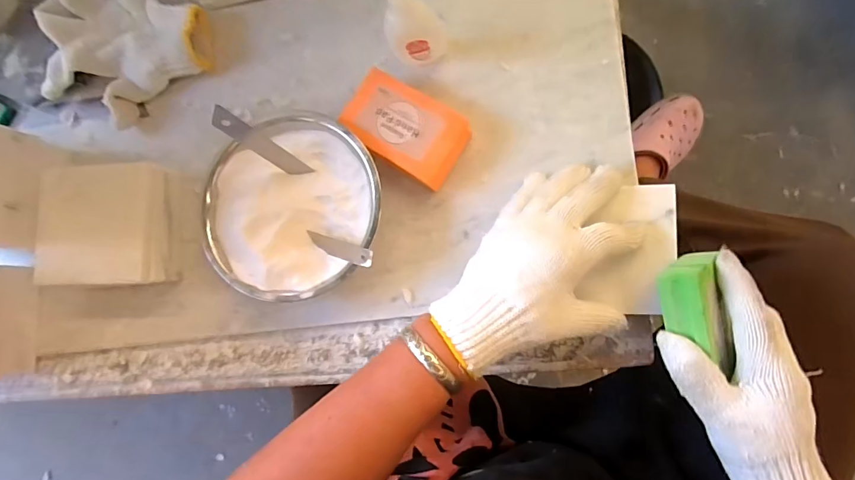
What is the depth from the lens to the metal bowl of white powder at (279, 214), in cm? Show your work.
Edge pixels: (294, 113), (294, 301)
True span across the line of sight ≈ 15.6 cm
Span in the image = 301 − 113 = 188 px
Focal length ≈ 450 px
Distance from the camera = focal length × true span ÷ span in the image = 450 × 15.6 ÷ 188 = 37.3 cm
